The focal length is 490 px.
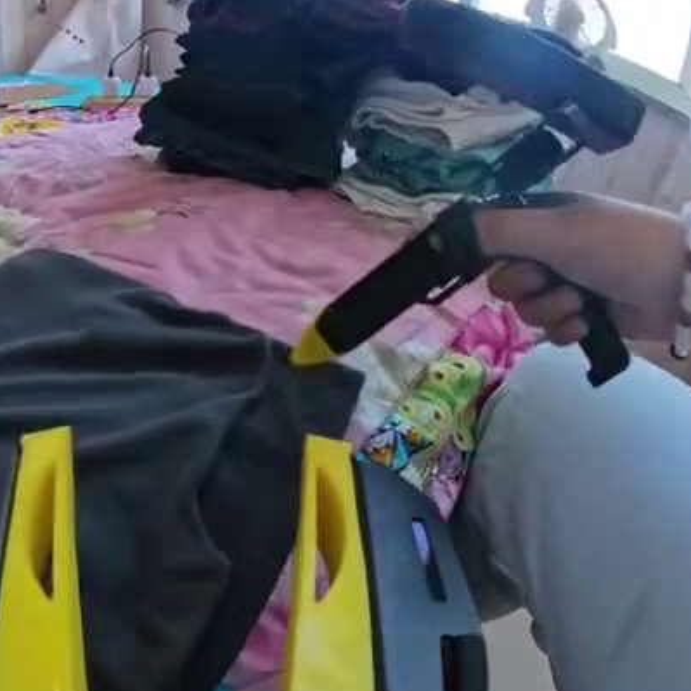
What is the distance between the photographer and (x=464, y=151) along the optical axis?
60.8 cm

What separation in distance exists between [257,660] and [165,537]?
7.4 cm

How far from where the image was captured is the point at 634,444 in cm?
27.0

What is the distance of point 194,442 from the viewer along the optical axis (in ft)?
0.781

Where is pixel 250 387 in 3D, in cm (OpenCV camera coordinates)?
(-5.6, 2.4, 28.5)

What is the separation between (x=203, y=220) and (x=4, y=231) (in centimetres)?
21.1

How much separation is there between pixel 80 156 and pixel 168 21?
1.635 m

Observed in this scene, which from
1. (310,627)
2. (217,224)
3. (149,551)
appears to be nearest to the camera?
(310,627)

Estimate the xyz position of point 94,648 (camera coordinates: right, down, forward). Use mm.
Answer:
(-92, 118, 146)

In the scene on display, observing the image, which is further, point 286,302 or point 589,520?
point 286,302

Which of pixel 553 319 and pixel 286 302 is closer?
pixel 553 319

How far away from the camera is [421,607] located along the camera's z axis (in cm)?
7.8

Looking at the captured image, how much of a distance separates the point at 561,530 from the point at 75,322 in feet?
1.128

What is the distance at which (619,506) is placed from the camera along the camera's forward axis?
25.5 cm

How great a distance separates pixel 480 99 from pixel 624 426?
490 millimetres

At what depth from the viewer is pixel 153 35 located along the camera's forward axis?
1.796m

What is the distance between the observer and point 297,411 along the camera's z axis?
0.927 ft

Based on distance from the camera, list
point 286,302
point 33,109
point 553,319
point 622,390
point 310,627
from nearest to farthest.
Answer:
point 310,627, point 553,319, point 622,390, point 286,302, point 33,109

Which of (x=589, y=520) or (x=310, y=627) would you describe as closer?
(x=310, y=627)

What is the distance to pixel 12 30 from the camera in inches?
58.09

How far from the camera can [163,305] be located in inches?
12.59

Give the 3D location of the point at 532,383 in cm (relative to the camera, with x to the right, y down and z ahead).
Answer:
(14.9, 2.6, 38.0)

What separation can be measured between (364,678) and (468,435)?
349mm
